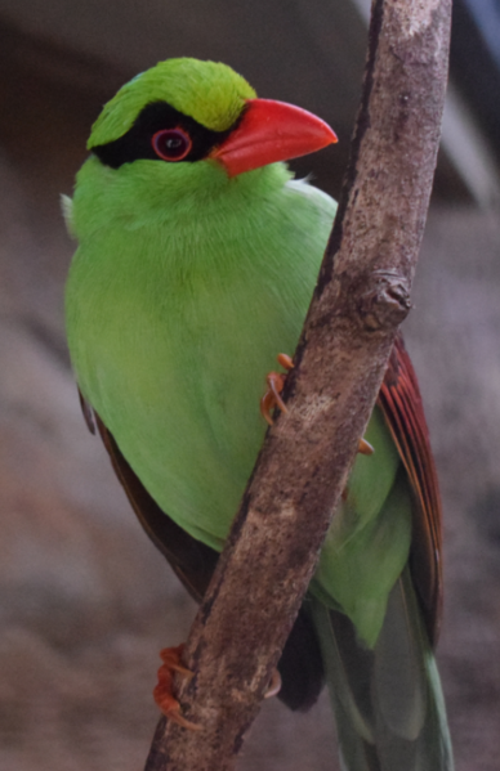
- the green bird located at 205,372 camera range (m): 0.32
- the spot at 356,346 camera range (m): 0.27
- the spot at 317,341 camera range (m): 0.27
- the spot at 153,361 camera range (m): 0.32
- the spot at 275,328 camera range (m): 0.32
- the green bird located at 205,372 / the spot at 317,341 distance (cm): 6
